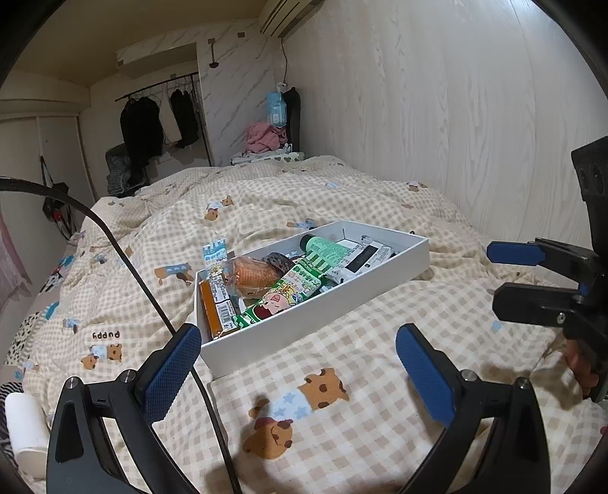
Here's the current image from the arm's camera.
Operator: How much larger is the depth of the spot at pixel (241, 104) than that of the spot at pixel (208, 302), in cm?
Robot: about 144.3 cm
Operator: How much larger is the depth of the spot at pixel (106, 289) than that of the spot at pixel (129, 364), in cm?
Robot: about 11.9 cm
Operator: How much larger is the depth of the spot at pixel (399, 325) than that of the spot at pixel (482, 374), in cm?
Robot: about 6.5 cm
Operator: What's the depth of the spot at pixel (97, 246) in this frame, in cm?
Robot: about 56.8 cm
